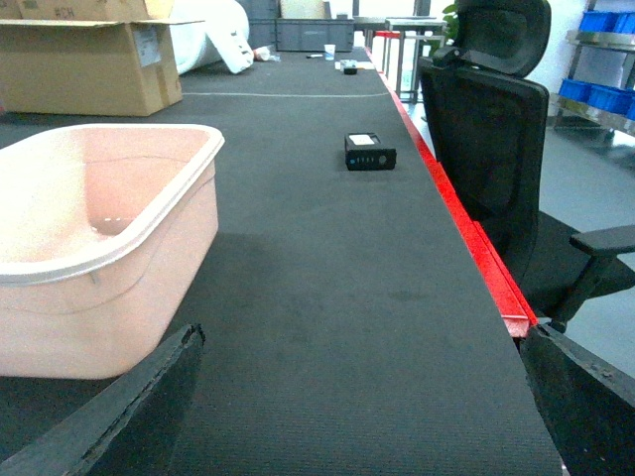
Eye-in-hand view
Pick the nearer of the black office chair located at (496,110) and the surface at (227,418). the surface at (227,418)
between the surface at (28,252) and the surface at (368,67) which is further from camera the surface at (368,67)
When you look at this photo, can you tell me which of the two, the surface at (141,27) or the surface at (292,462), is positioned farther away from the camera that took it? the surface at (141,27)
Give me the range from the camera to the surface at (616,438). roughly 7.1 centimetres
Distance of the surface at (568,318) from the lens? roughly 111.0 centimetres
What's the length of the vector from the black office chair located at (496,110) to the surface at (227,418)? roughly 81.1 centimetres
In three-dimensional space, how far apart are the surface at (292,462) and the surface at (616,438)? roughly 27.3 centimetres
